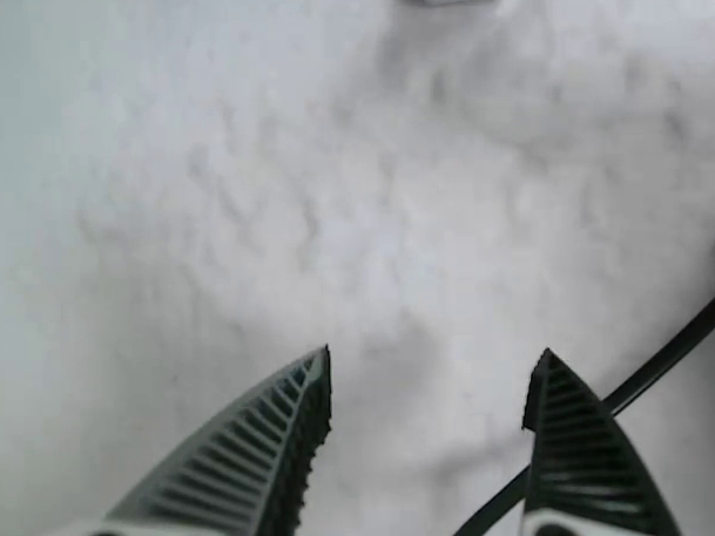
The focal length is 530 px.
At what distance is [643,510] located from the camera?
0.078 m

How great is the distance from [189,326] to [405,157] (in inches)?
3.80

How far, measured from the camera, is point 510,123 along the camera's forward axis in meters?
0.174

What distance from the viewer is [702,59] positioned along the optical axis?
0.534 ft

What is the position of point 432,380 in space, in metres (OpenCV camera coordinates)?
(0.023, 0.035, 0.165)

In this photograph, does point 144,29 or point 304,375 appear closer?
point 304,375

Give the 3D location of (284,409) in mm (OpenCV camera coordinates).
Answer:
(-14, 27, 103)

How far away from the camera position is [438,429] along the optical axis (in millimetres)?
162

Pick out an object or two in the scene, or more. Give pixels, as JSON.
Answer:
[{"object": "black cable", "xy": [661, 366]}]

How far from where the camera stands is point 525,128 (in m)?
0.173

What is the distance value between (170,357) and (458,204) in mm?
113

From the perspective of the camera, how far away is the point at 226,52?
0.207 meters

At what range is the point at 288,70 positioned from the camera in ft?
0.653

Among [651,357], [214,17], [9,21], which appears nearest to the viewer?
[651,357]

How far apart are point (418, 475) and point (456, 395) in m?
0.026

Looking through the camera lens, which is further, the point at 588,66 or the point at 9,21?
the point at 9,21

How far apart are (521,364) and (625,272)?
41 mm

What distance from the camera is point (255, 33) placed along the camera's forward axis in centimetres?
20.6
